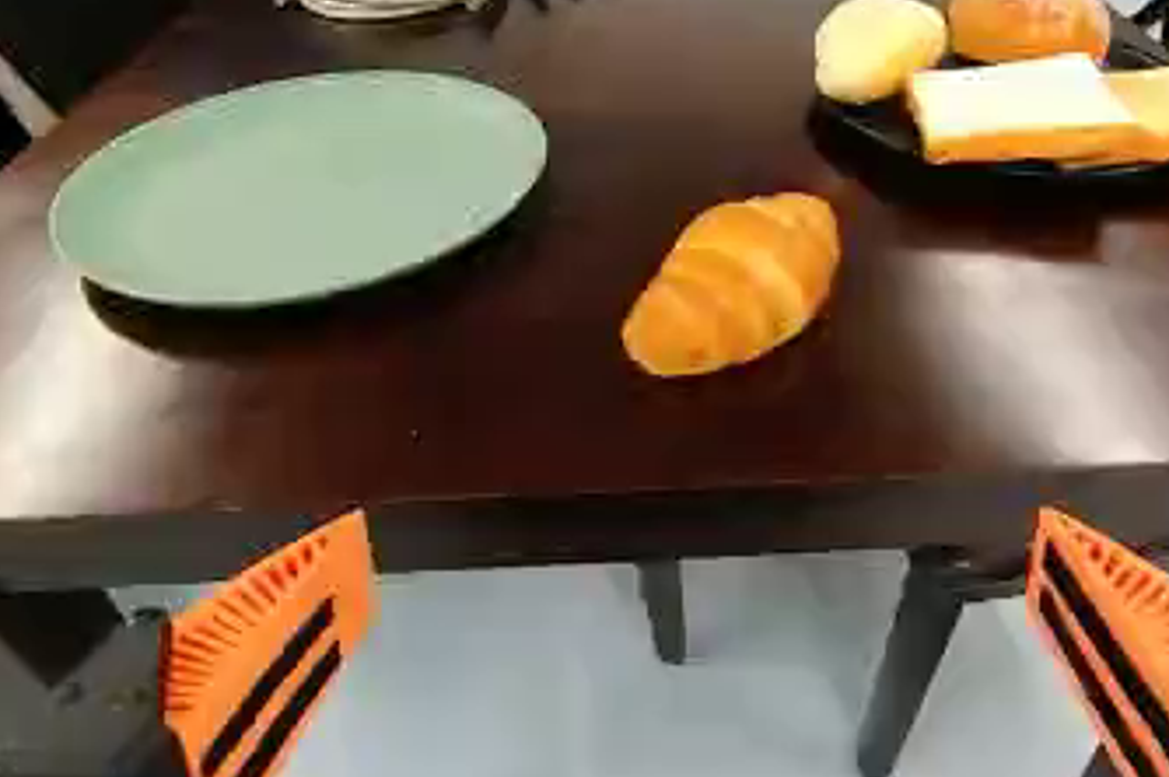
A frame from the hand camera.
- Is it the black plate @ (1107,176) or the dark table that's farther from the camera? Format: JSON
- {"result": "black plate"}
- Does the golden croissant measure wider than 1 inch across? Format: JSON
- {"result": true}
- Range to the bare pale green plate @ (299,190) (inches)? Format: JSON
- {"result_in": 18.1}
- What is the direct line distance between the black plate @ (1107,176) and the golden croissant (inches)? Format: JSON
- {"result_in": 9.6}
